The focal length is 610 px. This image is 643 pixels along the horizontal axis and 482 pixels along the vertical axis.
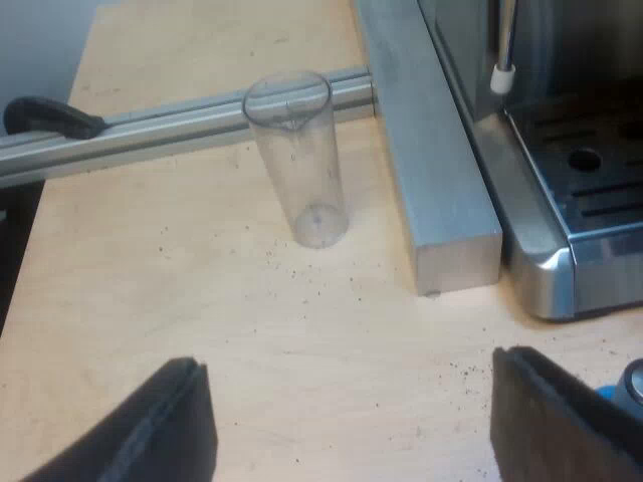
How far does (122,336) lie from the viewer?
0.40 meters

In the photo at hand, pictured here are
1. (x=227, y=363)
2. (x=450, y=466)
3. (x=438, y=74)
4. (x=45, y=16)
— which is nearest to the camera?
(x=450, y=466)

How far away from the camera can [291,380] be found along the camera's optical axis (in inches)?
14.26

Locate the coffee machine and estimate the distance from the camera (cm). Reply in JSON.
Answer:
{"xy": [583, 171], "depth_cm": 36.6}

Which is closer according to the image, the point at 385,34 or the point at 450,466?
the point at 450,466

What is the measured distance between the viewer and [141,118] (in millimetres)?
509

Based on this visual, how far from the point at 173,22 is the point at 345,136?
0.28m

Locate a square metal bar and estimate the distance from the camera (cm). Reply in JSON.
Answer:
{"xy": [432, 181], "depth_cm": 38.0}

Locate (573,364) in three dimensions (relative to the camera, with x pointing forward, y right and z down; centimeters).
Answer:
(34.9, 13.8, 6.1)

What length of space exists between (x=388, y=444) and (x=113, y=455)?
0.27 m

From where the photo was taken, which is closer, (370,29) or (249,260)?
(249,260)

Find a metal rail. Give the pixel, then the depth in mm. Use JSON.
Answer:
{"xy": [151, 131], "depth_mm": 496}

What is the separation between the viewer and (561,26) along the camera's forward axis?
0.36 m

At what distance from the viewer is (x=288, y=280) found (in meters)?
0.41

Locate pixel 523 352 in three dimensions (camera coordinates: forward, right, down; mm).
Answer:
(112, 35, 18)

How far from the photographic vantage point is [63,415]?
368mm

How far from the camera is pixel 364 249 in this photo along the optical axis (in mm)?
418

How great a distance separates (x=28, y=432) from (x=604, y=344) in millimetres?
341

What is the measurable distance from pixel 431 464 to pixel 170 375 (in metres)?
0.25

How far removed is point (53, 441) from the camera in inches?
14.11

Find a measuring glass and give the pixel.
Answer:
[301, 161]
